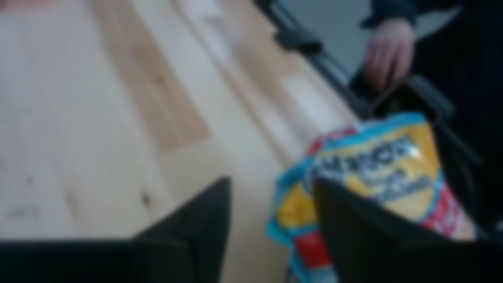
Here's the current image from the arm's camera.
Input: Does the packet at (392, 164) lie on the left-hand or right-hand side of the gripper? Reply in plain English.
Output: Right.
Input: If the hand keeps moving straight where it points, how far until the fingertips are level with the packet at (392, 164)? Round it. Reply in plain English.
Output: The packet at (392, 164): 4cm.
